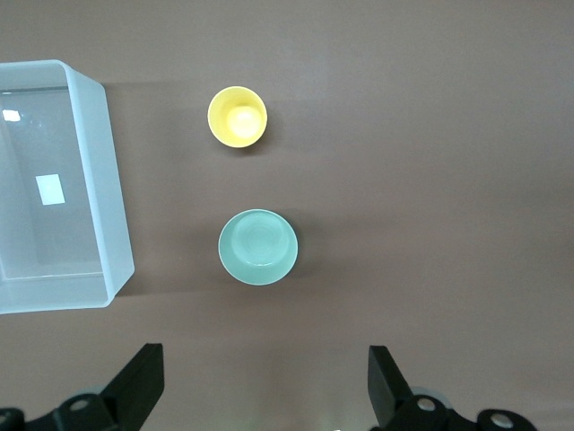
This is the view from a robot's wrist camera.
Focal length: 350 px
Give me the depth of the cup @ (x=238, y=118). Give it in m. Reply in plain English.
It's 0.526 m away.
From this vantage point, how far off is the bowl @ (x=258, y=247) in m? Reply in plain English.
The depth is 0.576 m.
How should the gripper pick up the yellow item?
Close the fingers gently on opposite sides of it and lift it straight up, keeping it level.
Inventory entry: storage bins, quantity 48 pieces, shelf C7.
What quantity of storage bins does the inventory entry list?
The entry lists 48 pieces.
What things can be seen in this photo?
There is a pale blue bin, a yellow cup, a teal bowl and two black gripper fingers over a plain grey-brown surface.
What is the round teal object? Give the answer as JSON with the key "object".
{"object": "bowl"}
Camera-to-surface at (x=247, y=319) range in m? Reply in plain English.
Around 0.603 m.
